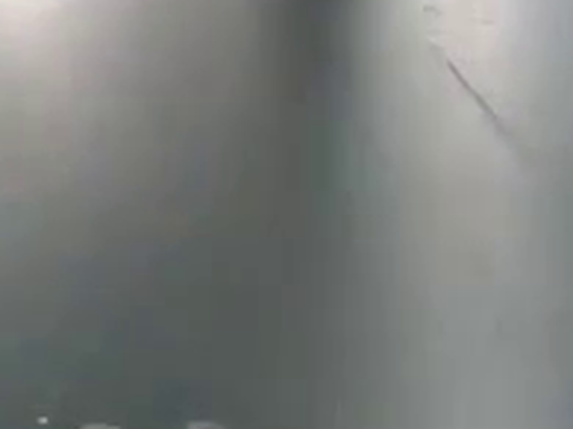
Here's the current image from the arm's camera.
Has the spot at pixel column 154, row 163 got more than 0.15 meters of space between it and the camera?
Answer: Yes
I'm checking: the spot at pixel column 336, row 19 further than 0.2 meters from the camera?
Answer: Yes
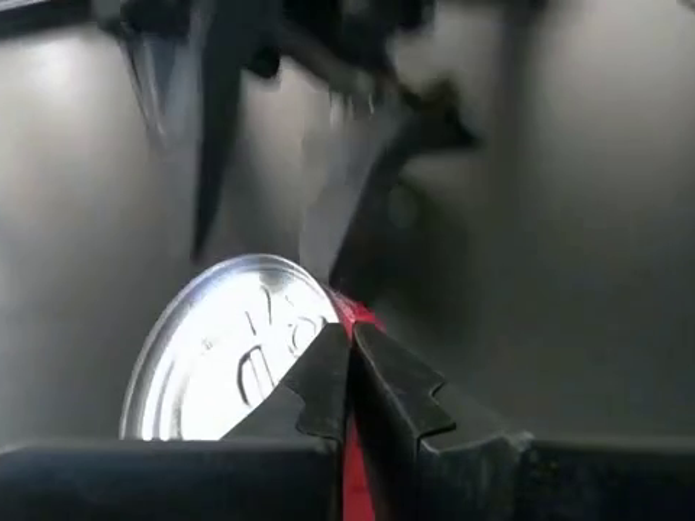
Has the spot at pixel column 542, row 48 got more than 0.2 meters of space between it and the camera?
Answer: Yes
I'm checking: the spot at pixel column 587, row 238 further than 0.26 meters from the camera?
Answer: No
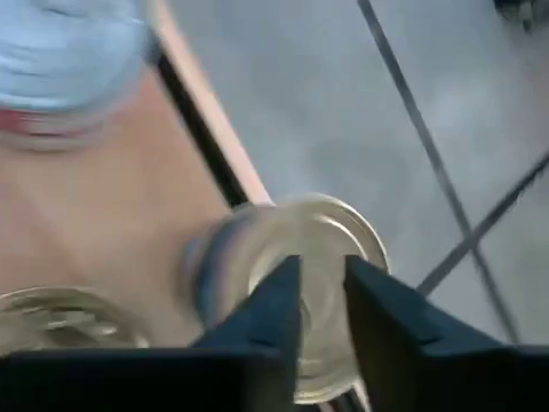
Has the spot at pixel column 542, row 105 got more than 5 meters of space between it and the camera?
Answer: No
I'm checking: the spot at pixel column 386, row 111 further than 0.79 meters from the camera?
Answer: Yes
